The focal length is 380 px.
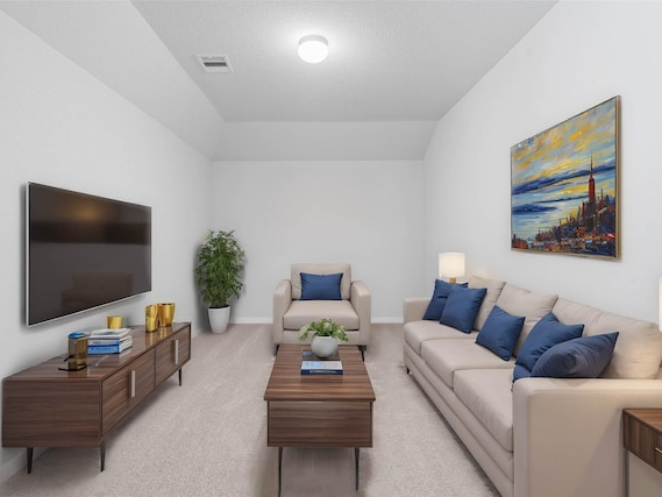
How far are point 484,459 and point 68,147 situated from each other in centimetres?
325

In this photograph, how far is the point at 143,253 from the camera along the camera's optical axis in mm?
3550

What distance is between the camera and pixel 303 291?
5086 millimetres

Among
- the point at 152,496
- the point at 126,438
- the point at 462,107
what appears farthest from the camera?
the point at 462,107

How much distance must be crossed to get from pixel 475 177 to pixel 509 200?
0.76 meters

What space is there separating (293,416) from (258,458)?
1.69 feet

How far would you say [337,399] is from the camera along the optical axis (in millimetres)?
2019

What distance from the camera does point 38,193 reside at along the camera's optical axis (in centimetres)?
221

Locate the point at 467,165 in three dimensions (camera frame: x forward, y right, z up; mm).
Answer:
(4367, 1538, 935)

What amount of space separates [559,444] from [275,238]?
4878 mm

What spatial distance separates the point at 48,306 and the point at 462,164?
4157 millimetres

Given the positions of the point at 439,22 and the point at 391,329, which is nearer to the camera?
the point at 439,22

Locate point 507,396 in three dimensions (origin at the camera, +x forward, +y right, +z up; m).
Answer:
(2.04, 0.93, -0.78)

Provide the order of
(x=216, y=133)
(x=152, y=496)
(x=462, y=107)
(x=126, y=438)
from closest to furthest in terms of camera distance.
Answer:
1. (x=152, y=496)
2. (x=126, y=438)
3. (x=462, y=107)
4. (x=216, y=133)

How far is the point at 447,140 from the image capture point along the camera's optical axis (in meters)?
4.99

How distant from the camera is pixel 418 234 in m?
6.13

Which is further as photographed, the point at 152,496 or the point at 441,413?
the point at 441,413

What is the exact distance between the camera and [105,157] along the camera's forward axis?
10.1 feet

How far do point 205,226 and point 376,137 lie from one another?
9.36 ft

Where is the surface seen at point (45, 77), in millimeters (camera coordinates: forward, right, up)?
(2373, -1807, 1084)

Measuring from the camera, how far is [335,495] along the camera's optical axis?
1.95 m

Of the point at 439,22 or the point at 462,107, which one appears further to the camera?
the point at 462,107

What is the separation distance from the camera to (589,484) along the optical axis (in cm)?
165
